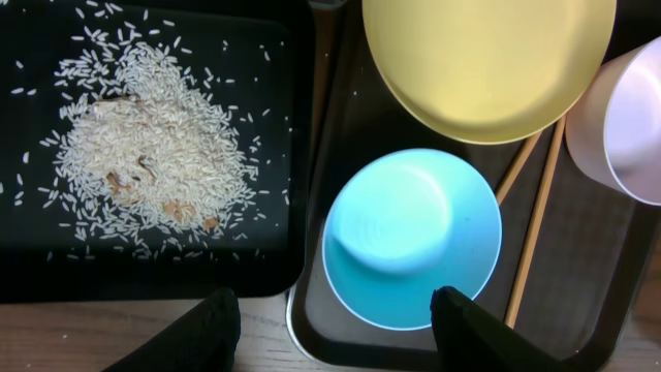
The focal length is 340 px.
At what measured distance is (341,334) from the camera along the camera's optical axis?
0.877ft

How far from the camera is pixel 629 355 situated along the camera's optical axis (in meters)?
0.321

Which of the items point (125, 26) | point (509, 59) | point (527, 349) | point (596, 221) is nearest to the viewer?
point (527, 349)

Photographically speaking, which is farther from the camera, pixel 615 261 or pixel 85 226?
pixel 615 261

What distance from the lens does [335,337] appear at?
0.267m

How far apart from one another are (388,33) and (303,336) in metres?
0.228

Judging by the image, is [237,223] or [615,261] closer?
[237,223]

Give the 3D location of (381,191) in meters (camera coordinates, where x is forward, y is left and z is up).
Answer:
(0.251, -0.036, -0.004)

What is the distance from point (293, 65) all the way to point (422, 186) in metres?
0.128

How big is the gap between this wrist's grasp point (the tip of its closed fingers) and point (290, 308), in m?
0.167

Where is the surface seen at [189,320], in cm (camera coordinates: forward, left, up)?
(7.2, 3.1, -2.9)

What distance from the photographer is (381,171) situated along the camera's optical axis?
24.7 cm

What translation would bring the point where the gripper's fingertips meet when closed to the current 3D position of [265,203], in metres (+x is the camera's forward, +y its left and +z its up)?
(0.145, 0.047, 0.022)

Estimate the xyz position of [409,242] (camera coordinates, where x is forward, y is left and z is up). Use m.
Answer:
(0.261, -0.059, -0.043)

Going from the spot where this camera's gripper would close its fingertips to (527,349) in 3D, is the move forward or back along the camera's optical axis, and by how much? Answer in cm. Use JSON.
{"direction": "back", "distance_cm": 3.5}

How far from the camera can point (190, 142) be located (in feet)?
0.716

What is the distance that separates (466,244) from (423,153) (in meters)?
0.082

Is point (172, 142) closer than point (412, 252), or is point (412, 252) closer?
point (172, 142)

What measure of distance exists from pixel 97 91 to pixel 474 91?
0.844 feet

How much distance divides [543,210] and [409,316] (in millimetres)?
145

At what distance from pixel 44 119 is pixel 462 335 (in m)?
0.259

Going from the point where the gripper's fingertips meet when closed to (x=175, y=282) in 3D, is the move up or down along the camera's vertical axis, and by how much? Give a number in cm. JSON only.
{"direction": "down", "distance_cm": 2.9}

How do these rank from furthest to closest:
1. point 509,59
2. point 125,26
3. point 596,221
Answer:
point 596,221 > point 509,59 > point 125,26

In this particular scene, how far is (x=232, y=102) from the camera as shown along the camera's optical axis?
225 mm

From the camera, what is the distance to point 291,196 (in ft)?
0.791

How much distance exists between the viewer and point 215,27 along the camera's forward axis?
0.707ft

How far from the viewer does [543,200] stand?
0.272m
